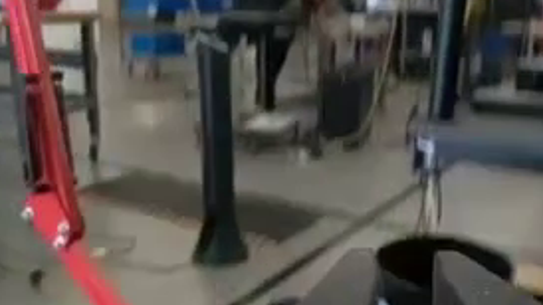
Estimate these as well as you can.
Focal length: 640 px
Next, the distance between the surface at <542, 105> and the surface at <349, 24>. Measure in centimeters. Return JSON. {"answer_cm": 455}
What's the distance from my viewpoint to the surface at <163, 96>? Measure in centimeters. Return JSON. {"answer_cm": 625}
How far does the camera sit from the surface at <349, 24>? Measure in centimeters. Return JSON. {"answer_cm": 564}
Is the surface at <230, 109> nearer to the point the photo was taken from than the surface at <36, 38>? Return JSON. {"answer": false}
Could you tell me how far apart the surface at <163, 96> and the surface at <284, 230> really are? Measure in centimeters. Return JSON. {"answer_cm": 327}
